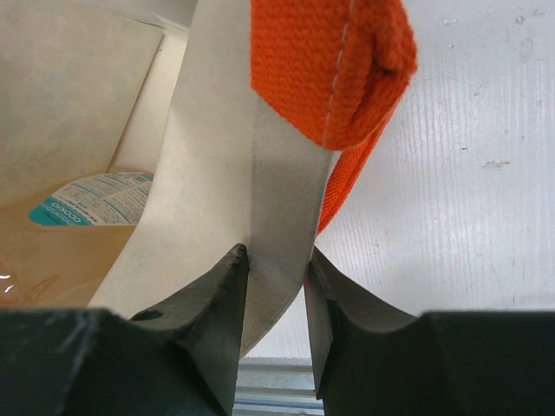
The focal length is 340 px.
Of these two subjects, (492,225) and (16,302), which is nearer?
(16,302)

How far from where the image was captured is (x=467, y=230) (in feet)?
0.838

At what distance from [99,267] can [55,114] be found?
0.116 meters

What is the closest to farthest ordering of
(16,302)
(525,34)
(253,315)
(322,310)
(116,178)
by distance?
1. (322,310)
2. (253,315)
3. (16,302)
4. (525,34)
5. (116,178)

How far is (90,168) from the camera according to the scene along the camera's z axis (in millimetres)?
298

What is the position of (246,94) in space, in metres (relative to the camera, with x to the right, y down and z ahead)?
(-0.011, -0.041, 0.118)

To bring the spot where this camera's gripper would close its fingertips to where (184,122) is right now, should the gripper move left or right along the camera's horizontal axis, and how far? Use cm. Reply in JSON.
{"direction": "left", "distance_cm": 4.1}

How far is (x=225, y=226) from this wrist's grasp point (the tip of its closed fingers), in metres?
0.025

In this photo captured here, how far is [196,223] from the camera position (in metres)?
0.163

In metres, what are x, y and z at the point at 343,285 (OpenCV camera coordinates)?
(0.019, 0.022, 0.097)

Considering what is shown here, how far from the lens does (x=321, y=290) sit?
93 mm

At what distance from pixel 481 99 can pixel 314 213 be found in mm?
191

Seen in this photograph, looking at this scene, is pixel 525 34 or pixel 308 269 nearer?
pixel 308 269

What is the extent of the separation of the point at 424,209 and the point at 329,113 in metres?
0.210

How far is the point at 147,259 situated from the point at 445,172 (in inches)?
8.35

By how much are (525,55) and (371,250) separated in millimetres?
169

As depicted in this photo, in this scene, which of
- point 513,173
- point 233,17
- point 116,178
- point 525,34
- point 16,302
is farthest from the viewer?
point 116,178

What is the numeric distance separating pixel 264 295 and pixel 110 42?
0.739ft

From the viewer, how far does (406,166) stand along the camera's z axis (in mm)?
255

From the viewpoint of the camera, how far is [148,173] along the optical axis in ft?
1.050

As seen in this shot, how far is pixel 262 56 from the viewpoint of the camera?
8.2 centimetres

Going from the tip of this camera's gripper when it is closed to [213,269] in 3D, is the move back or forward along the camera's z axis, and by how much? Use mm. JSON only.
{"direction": "back", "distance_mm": 40}

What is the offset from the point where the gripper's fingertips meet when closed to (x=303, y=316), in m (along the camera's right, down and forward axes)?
(0.024, 0.083, 0.169)

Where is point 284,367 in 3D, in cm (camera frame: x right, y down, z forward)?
(0.6, 15.9, 34.2)

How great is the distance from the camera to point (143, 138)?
31.2 centimetres

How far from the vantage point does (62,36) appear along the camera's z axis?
0.718ft

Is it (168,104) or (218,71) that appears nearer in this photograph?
(218,71)
